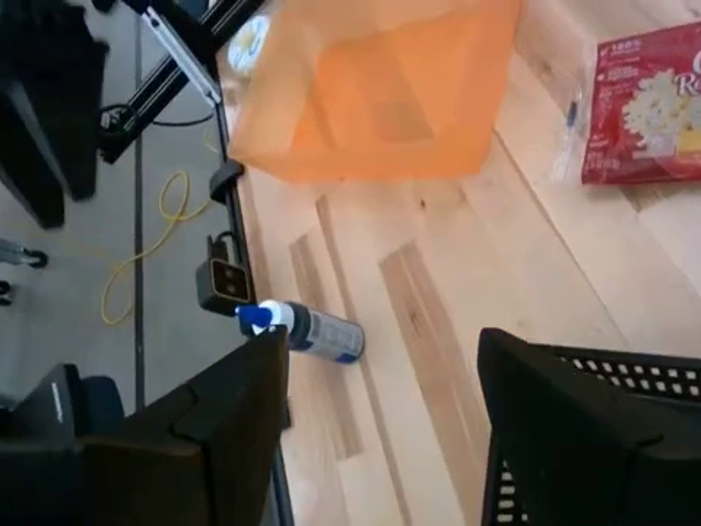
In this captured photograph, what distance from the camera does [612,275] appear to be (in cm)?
29.5

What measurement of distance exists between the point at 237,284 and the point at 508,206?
0.270 m

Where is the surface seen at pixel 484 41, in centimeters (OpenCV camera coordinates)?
(9.9, -16.4, 35.5)

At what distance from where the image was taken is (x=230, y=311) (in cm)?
46.0

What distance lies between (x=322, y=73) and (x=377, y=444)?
0.396 meters

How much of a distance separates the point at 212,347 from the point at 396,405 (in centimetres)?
165.6

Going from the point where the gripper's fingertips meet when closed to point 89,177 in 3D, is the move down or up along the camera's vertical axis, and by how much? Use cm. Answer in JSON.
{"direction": "up", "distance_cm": 6.3}

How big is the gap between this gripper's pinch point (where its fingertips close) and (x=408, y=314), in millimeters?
267

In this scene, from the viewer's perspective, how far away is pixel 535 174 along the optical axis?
346 millimetres

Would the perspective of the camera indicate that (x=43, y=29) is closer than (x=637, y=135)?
Yes

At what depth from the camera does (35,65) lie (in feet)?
0.727

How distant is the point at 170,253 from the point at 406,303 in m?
2.131

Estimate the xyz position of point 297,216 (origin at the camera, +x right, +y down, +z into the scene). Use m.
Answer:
(-0.054, -0.047, 0.488)

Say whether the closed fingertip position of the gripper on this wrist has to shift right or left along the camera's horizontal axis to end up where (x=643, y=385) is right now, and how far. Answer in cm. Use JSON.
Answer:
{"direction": "right", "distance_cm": 14.2}

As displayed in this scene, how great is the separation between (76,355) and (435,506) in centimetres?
275.3

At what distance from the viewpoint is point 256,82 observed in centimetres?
49.5

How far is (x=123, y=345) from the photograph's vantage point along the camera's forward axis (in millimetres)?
2303

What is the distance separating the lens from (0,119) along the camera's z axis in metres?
0.266

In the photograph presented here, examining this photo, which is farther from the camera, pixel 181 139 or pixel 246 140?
pixel 181 139

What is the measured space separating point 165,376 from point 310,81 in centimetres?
178.8

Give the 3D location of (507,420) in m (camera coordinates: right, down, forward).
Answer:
(0.030, 0.030, 0.091)

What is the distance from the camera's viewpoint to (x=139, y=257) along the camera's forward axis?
2.473 meters

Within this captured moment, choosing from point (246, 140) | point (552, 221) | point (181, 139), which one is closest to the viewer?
point (552, 221)

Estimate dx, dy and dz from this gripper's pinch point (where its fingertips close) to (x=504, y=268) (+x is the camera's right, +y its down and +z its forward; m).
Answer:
(0.100, -0.015, 0.229)

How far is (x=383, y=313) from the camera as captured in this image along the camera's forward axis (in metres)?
0.387

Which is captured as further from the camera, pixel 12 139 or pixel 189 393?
pixel 12 139

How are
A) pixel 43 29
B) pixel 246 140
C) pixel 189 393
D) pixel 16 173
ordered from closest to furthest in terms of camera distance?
pixel 189 393 → pixel 43 29 → pixel 16 173 → pixel 246 140
